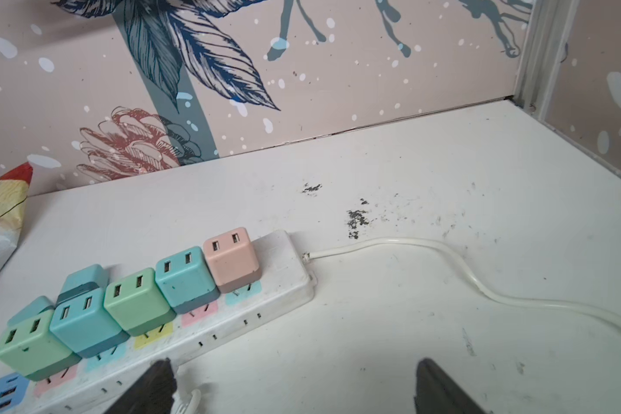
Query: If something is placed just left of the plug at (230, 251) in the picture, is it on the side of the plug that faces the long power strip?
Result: yes
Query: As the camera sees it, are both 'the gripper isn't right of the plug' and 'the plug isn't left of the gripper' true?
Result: no
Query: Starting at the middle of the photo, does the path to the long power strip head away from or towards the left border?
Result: towards
